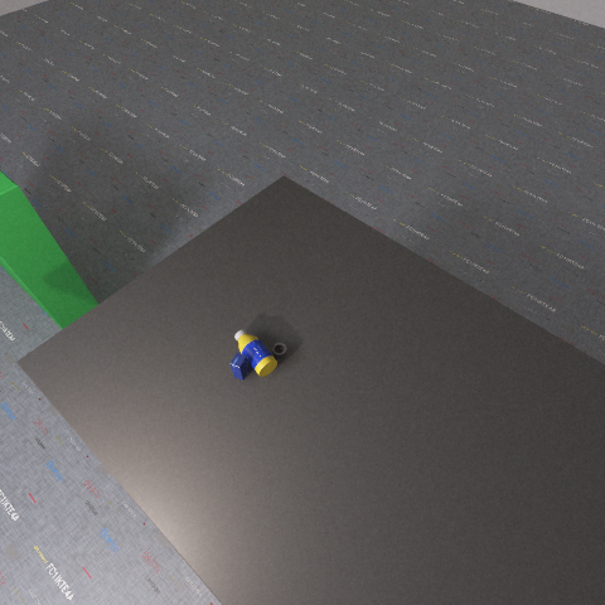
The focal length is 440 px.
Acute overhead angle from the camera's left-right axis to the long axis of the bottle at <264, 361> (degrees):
52
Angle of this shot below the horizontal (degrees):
54
